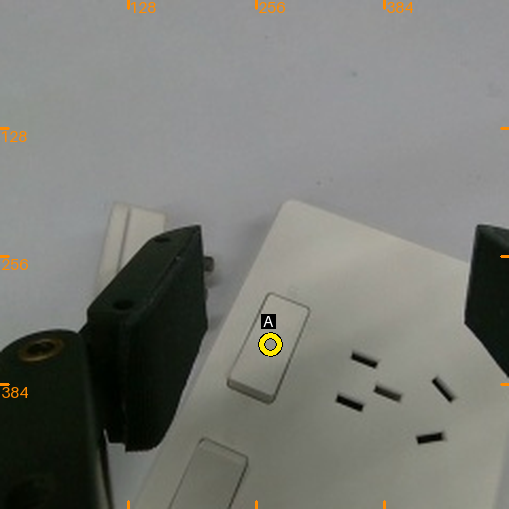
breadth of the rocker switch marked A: 13 mm.
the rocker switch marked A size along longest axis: 29 mm.
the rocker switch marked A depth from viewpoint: 132 mm.
